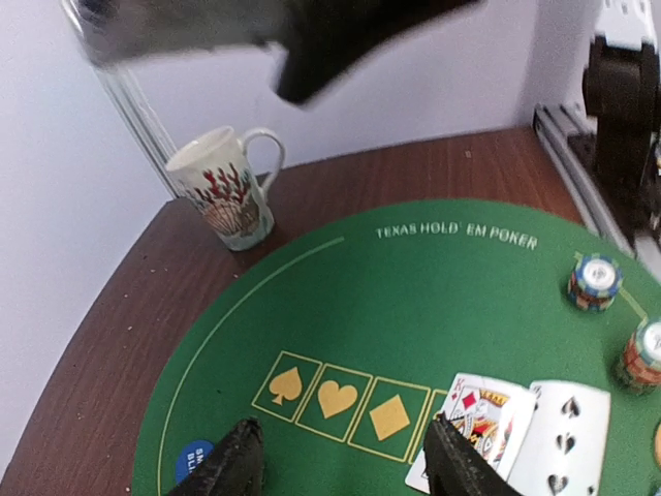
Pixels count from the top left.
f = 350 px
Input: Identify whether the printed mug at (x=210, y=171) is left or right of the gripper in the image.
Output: left
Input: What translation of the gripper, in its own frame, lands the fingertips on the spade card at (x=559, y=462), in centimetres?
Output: right 12.7 cm, down 8.5 cm, forward 2.7 cm
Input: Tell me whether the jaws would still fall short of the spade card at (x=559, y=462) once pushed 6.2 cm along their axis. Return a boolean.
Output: false
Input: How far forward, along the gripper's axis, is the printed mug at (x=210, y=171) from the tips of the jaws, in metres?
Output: 0.292 m
